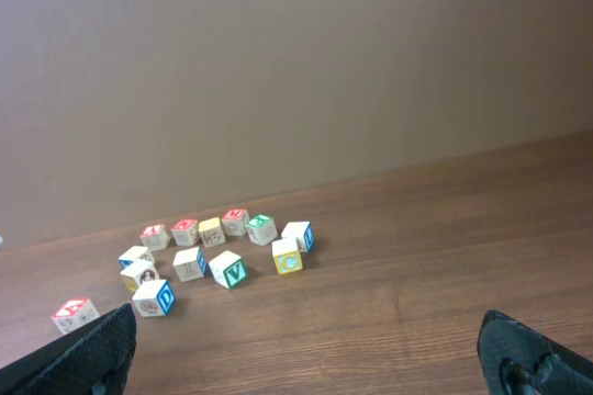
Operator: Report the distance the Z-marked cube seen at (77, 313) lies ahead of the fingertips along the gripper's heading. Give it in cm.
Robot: 23.5
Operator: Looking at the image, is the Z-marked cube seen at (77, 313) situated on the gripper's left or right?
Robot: left
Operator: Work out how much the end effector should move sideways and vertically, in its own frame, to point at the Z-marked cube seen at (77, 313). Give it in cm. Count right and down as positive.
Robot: -26.2, 21.5
